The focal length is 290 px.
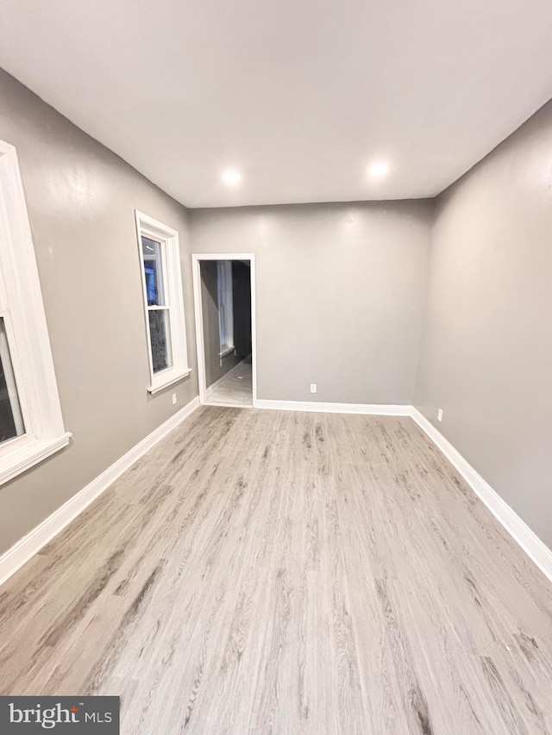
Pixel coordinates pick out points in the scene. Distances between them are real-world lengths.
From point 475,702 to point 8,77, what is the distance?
3.42 meters

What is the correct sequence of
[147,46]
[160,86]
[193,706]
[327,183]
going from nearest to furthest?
[193,706] < [147,46] < [160,86] < [327,183]

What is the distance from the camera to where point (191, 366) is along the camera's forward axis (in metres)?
3.76

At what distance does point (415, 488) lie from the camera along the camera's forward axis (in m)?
2.25

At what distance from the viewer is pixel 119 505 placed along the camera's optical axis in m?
2.06

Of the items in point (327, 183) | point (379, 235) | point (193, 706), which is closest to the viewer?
point (193, 706)

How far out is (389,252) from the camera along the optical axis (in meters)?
3.35

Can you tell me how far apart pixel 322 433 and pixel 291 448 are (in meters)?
0.49

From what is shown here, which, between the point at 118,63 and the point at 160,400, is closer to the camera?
the point at 118,63

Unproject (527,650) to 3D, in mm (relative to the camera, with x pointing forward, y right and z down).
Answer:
(1204, 1057, 1189)

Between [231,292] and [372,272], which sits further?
[231,292]

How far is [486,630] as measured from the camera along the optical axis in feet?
4.19

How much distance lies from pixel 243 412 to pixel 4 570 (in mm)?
2529

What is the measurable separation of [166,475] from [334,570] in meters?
1.52

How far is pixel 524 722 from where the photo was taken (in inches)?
39.1

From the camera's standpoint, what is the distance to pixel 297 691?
107 cm

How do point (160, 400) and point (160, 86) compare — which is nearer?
point (160, 86)

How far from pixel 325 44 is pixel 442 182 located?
2013 mm

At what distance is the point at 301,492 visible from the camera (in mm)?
2207

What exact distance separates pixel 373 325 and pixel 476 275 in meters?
1.28

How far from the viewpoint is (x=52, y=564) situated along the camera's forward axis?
62.8 inches

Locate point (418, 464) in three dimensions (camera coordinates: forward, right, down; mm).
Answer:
(2570, 1281, 875)

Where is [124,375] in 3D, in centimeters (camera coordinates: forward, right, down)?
(246, -130, 7)
